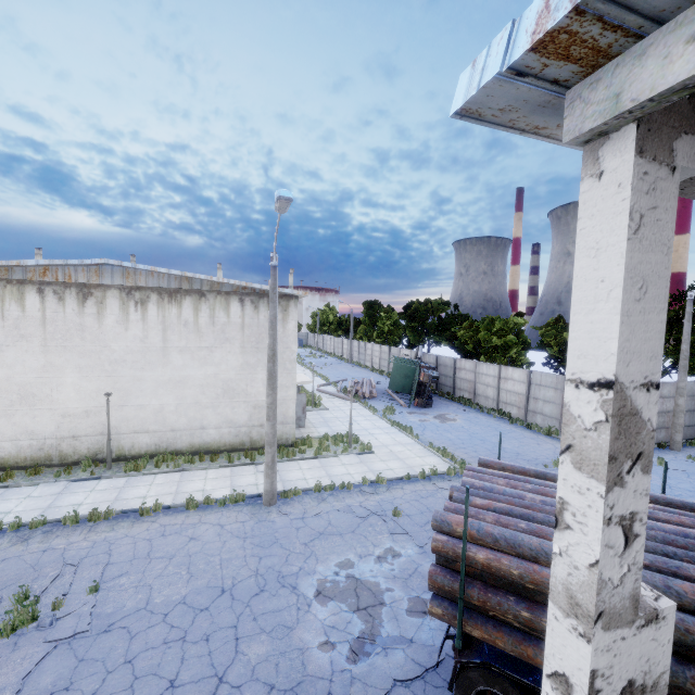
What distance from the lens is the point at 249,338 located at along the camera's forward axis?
56.6ft

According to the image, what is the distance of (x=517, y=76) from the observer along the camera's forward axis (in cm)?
188

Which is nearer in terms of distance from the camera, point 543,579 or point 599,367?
point 599,367

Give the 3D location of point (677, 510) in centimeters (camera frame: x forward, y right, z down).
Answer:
(593, 563, 279)

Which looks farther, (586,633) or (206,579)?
(206,579)

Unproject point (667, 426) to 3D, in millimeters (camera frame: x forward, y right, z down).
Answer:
(21062, 19384, 4772)

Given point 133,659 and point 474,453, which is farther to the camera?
point 474,453

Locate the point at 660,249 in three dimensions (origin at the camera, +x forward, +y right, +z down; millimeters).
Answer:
(1978, 1783, -559)

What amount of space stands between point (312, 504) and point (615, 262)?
12.7m

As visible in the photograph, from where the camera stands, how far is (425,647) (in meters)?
7.16

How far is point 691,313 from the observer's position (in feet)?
63.1

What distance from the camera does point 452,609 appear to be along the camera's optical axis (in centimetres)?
557

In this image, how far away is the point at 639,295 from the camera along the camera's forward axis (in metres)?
1.95

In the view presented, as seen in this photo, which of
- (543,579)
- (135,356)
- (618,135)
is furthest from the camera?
(135,356)

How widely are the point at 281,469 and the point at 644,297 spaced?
1551cm

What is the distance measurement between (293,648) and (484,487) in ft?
16.7

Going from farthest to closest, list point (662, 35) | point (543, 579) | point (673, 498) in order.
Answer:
point (673, 498), point (543, 579), point (662, 35)

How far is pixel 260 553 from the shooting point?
995cm

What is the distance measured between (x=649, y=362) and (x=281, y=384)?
55.2ft

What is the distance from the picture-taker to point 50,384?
48.6 feet

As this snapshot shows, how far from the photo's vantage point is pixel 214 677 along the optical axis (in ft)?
21.2

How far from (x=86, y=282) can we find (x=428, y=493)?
1685cm

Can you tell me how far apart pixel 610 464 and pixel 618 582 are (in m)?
0.76
